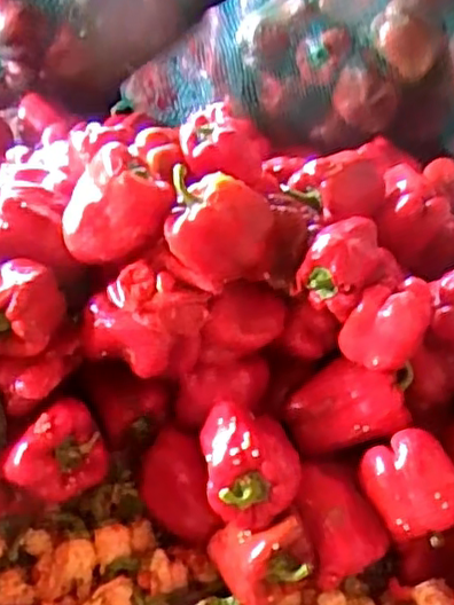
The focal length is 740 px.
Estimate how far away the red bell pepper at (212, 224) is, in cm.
70.8
